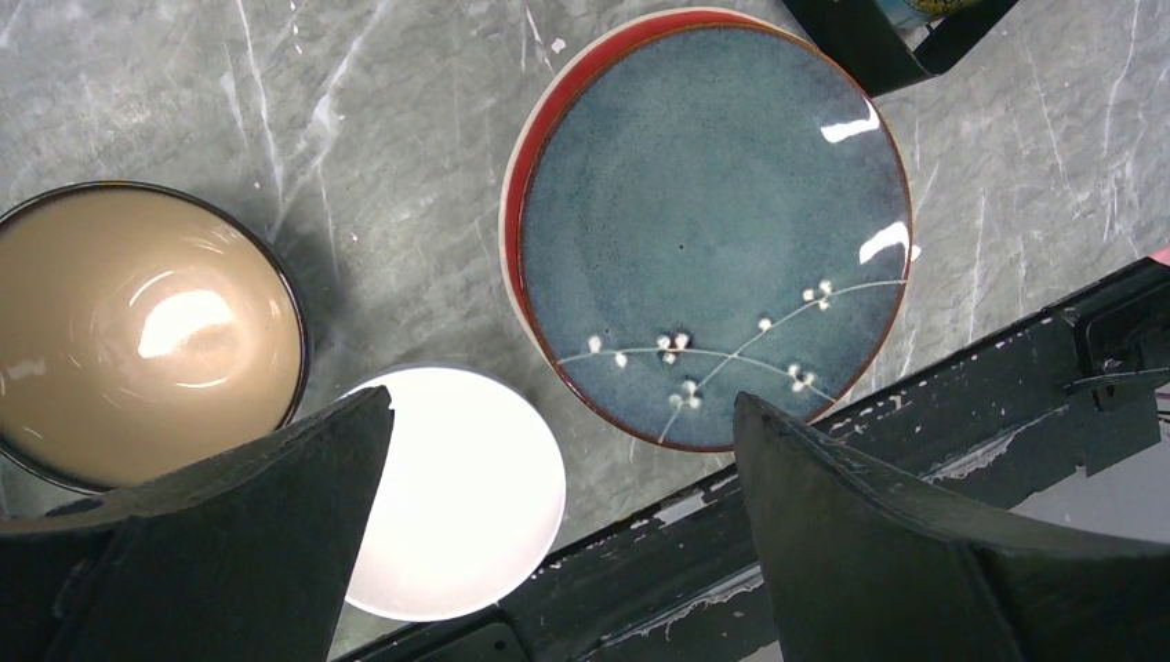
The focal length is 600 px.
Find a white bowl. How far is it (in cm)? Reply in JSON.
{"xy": [462, 497], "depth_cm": 27.4}
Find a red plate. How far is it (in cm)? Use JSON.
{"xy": [531, 138], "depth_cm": 27.5}
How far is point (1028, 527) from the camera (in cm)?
6.9
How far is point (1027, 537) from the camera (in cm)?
6.3
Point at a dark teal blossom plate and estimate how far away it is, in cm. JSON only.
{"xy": [711, 221], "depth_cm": 31.4}
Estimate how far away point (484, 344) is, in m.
0.319
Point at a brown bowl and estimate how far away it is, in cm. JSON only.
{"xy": [131, 331], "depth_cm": 26.7}
